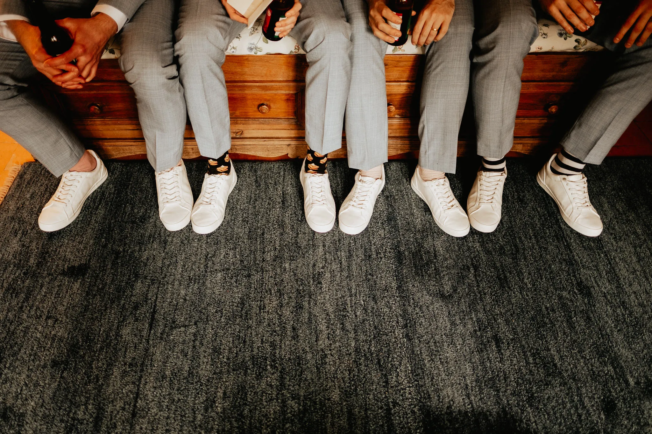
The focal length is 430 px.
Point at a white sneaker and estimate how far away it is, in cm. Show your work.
Position in the image: (571, 200)
Edge pixels: (544, 165), (598, 234)
Size in the image = √((598 - 544)² + (234 - 165)²) = 88 px
Physical size ≈ 29.4 cm
Distance from the camera = focal length · physical size / size in the image = 430 · 29.4 / 88 = 143.7 cm
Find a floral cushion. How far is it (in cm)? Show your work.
Position in the image: (289, 46)
Edge pixels: (105, 50), (598, 46)
Size in the image = √((598 - 105)² + (50 - 46)²) = 493 px
Physical size ≈ 150.2 cm
Distance from the camera = focal length · physical size / size in the image = 430 · 150.2 / 493 = 131.0 cm
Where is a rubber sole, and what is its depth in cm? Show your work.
Position in the image: (78, 210)
Edge pixels: (45, 231), (108, 175)
Size in the image = √((108 - 45)² + (231 - 175)²) = 84 px
Physical size ≈ 27.2 cm
Distance from the camera = focal length · physical size / size in the image = 430 · 27.2 / 84 = 139.2 cm
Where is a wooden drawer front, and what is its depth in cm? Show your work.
Position in the image: (99, 103)
Edge pixels: (59, 102), (135, 105)
Size in the image = √((135 - 59)² + (105 - 102)²) = 76 px
Physical size ≈ 25.2 cm
Distance from the camera = focal length · physical size / size in the image = 430 · 25.2 / 76 = 142.6 cm
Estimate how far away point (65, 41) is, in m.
1.15
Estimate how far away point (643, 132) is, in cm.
179.8
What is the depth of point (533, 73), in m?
1.40
